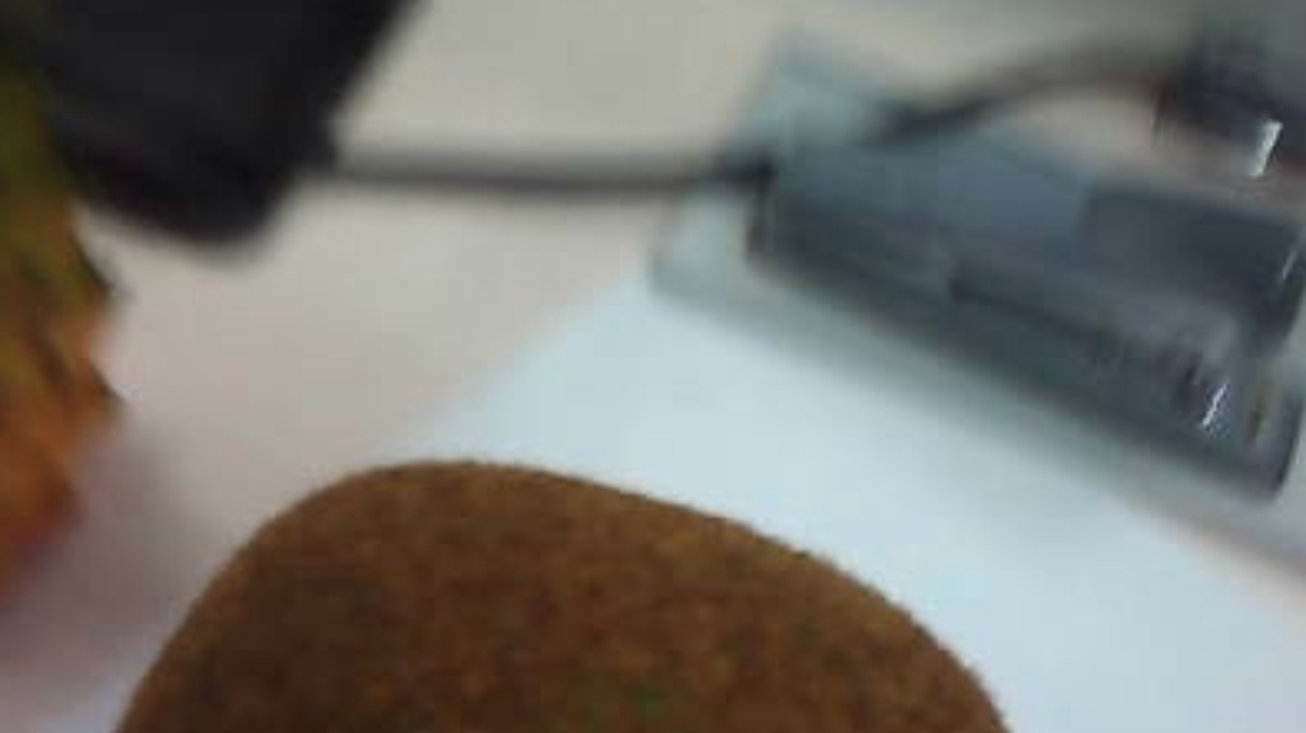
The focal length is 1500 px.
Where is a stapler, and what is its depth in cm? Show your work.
Pixel: (1141, 300)
Endpoints: (828, 146), (1281, 359)
Span in pixels = √((1281 - 828)² + (359 - 146)²) = 501 px
Physical span ≈ 12.0 cm
Distance = focal length · physical span / span in pixels = 1500 · 12.0 / 501 = 35.9 cm
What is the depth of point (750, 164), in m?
0.391
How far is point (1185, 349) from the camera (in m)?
0.354
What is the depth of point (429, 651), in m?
0.095
